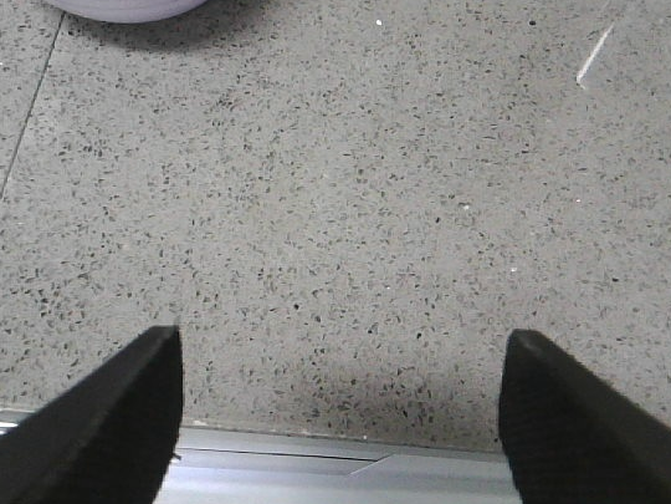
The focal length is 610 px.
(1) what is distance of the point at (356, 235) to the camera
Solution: I'd estimate 272 millimeters.
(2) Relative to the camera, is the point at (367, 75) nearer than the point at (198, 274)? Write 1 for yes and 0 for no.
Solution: 0
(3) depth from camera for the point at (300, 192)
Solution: 278 millimeters from the camera.
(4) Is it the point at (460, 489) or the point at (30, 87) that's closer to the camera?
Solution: The nearer one is the point at (460, 489).
